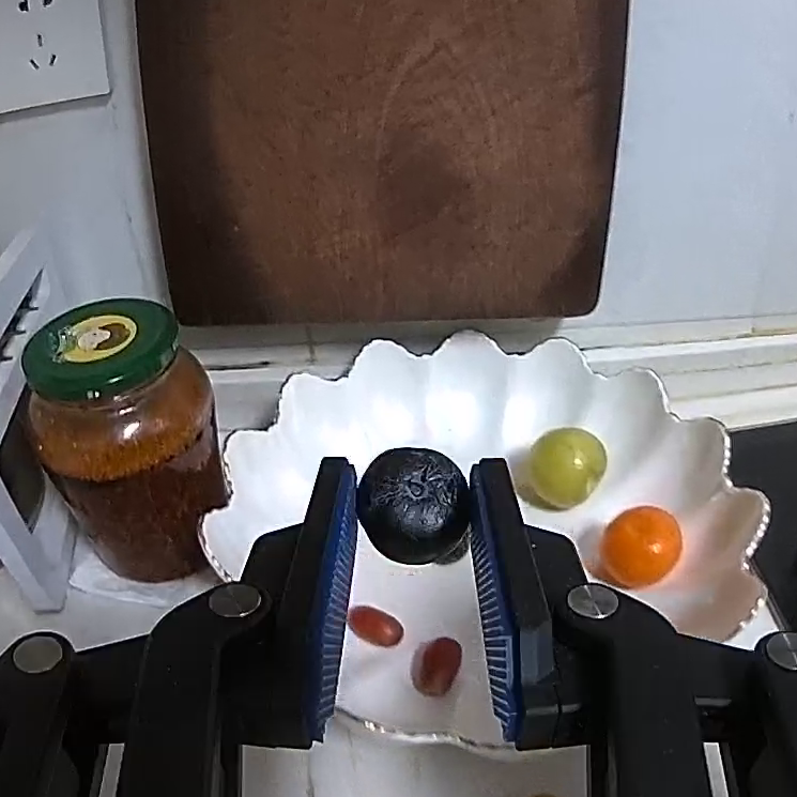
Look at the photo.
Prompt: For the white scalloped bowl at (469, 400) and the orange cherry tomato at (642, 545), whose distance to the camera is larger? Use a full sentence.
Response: Of the white scalloped bowl at (469, 400) and the orange cherry tomato at (642, 545), the more distant from the viewpoint is the white scalloped bowl.

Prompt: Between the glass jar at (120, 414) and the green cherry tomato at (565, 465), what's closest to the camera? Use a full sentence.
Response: Looking at the glass jar at (120, 414) and the green cherry tomato at (565, 465), what sits nearer the lens is the glass jar.

